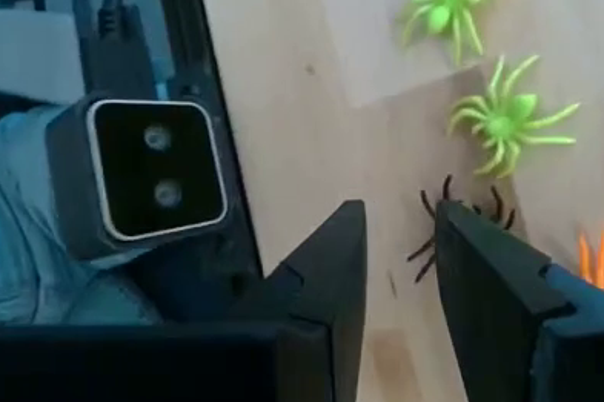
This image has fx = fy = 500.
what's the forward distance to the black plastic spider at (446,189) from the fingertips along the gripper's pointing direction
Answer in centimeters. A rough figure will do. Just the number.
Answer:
3
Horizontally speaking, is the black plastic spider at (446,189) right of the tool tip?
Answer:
yes
